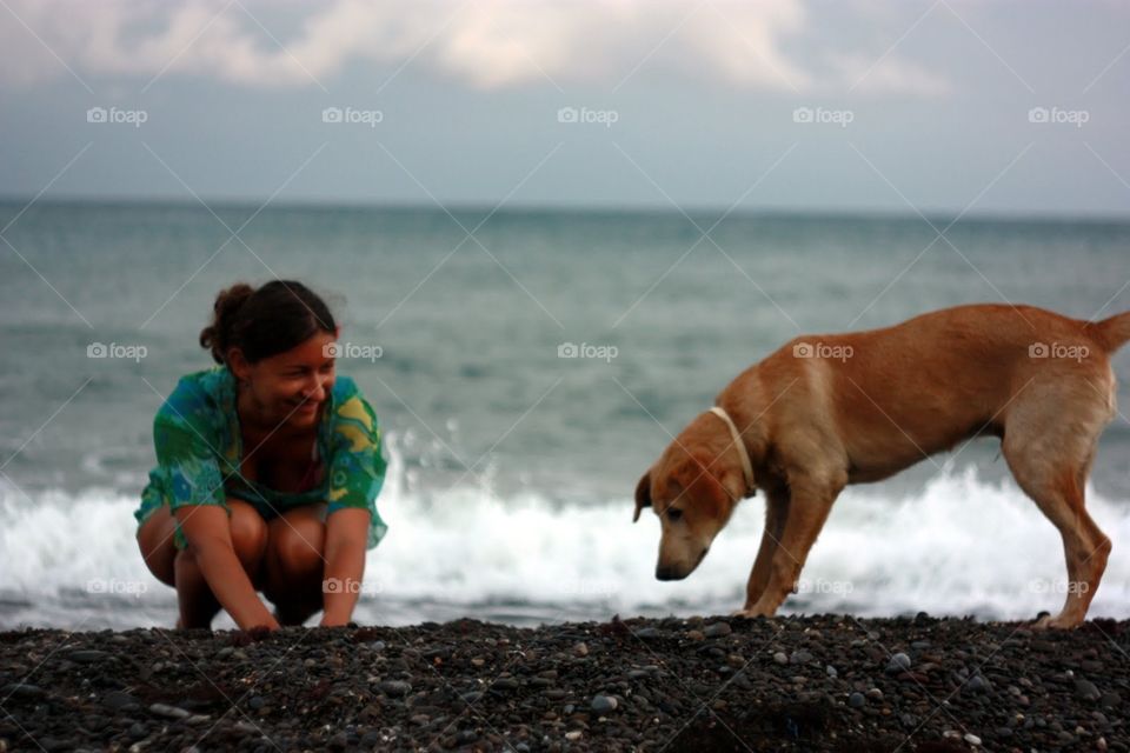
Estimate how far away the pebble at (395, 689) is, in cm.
402.0
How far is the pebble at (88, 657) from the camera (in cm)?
433.2
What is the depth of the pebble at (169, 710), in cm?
382.4
